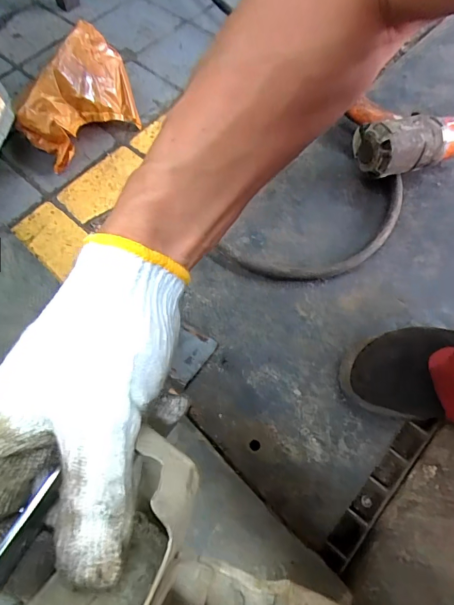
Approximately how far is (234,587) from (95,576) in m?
0.067

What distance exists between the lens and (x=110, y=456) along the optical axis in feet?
0.535

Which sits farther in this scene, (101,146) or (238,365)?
(101,146)

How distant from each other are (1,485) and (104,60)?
630mm

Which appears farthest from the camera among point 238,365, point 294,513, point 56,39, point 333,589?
point 56,39

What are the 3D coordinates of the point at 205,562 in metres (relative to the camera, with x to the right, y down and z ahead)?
(-0.010, 0.119, 0.185)

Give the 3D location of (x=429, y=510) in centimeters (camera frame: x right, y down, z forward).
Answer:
(21.8, 22.4, 43.3)

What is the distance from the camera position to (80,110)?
61.5cm

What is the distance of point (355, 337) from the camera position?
0.521 m

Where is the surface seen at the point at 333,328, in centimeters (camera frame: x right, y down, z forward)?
(14.0, 3.4, 53.0)

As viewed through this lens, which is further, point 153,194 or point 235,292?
point 235,292

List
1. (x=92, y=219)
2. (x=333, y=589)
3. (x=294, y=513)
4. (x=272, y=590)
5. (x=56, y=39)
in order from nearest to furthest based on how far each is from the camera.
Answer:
(x=272, y=590)
(x=333, y=589)
(x=294, y=513)
(x=92, y=219)
(x=56, y=39)

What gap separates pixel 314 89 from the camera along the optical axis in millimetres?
226

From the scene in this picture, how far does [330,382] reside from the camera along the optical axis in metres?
0.498

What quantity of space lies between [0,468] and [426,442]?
18.16 inches

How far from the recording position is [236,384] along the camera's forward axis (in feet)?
1.656

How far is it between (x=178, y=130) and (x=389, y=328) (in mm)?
410

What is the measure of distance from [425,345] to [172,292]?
36.9 centimetres

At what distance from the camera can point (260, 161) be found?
0.231 m

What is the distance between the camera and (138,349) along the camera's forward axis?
17.7cm

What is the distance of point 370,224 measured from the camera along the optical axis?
0.593 metres

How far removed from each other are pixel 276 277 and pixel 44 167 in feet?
1.350

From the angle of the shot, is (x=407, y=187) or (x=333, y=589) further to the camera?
(x=407, y=187)
